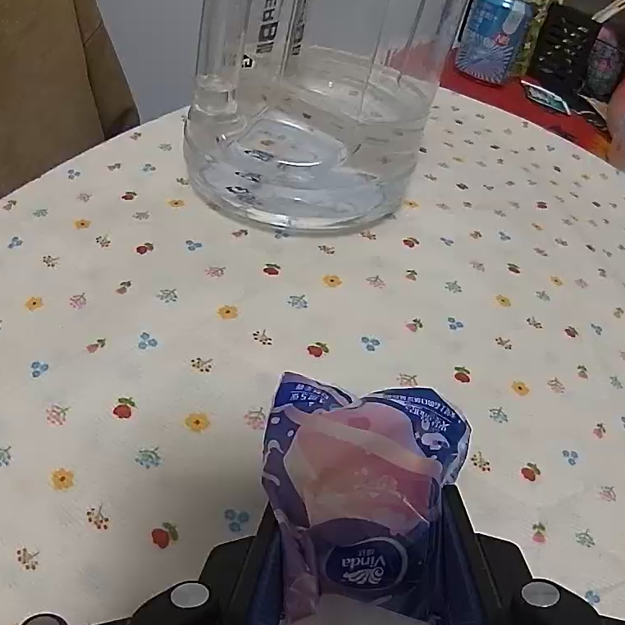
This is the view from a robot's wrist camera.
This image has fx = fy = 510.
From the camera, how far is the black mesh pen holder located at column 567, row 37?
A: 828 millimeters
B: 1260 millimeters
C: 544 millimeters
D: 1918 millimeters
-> C
